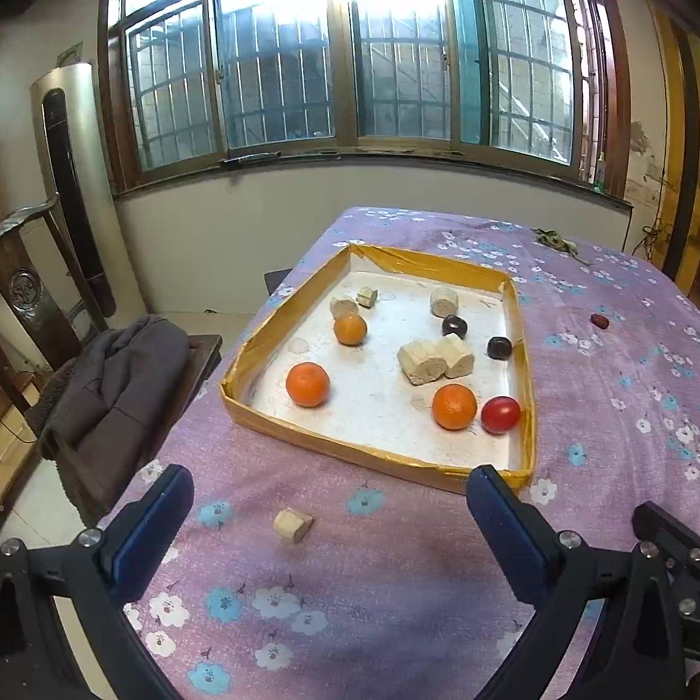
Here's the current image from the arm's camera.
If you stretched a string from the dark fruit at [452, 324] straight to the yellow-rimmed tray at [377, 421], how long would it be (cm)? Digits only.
14.5
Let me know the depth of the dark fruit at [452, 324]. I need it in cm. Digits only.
32.6
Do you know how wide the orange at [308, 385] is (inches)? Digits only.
1.3
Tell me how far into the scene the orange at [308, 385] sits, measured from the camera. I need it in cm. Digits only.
25.1
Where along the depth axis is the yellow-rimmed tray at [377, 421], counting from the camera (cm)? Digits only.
25.4
